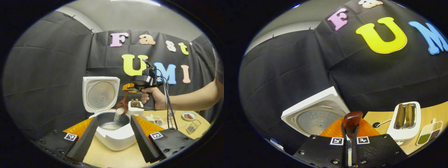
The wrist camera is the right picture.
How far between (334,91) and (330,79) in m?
0.562

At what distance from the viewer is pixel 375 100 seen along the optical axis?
20.65 inches

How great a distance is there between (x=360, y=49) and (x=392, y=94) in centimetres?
43.1

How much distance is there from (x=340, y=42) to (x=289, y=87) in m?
0.761

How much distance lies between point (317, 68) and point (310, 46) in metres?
0.257

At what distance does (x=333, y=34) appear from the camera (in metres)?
0.537

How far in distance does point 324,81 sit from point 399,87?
0.606 metres

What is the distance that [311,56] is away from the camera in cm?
63.8

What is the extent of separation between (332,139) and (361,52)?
0.539m

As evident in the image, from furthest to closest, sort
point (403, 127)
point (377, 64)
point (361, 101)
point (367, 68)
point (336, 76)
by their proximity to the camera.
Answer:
point (336, 76) > point (361, 101) > point (367, 68) > point (377, 64) > point (403, 127)

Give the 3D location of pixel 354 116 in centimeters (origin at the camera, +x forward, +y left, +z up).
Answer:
(9.0, -2.3, -4.9)

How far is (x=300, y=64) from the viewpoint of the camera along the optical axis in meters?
0.666

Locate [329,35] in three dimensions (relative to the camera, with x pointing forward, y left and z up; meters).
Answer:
(0.562, 0.081, 0.507)

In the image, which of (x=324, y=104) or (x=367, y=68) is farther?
(x=367, y=68)

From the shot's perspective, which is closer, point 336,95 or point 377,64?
point 336,95

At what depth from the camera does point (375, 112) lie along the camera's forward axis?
0.486 meters

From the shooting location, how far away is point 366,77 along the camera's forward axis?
0.510 meters

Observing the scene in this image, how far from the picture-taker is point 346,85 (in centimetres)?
67.1

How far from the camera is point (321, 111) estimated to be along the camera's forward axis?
0.636 feet

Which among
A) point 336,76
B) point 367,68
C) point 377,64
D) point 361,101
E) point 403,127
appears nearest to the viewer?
point 403,127

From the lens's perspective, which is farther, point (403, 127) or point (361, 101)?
point (361, 101)

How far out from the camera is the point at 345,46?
20.50 inches

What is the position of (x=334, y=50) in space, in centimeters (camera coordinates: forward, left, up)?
(60.7, 2.7, 33.5)
